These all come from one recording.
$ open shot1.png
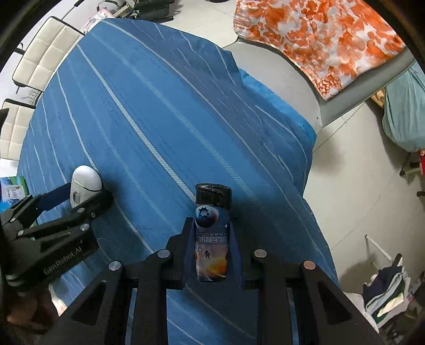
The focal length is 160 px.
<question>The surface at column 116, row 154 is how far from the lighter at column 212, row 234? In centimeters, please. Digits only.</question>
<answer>11.3</answer>
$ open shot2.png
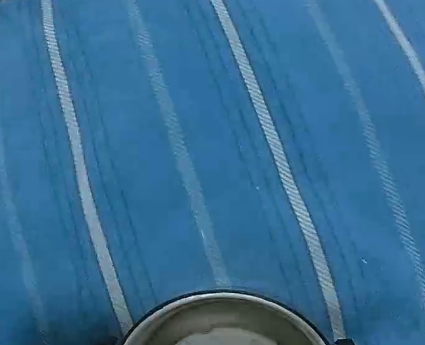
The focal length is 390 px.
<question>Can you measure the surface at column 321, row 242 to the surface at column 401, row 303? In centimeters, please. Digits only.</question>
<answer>3.5</answer>
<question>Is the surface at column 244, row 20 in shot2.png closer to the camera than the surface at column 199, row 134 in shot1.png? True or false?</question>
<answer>False.</answer>
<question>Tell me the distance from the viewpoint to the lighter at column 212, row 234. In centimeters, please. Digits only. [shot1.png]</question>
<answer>10.2</answer>
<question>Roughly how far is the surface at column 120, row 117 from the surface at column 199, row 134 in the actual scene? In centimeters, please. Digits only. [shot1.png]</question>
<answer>8.5</answer>
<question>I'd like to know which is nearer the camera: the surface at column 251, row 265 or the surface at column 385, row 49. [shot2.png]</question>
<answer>surface at column 251, row 265</answer>
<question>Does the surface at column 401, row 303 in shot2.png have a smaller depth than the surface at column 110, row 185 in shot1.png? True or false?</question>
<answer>True.</answer>
